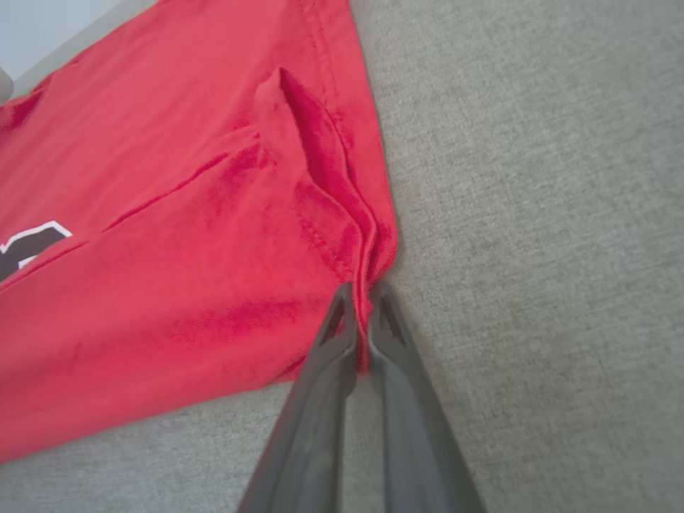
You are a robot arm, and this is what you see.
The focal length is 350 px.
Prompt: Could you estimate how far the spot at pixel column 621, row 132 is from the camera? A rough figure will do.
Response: 4 inches from the camera.

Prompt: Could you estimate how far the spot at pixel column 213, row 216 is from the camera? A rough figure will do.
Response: 5 inches from the camera.

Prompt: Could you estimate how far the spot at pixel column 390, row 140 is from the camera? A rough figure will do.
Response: 5 inches from the camera.

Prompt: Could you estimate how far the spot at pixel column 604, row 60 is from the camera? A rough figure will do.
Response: 4 inches from the camera.

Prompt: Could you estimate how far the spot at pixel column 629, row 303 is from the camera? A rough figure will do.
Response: 3 inches from the camera.

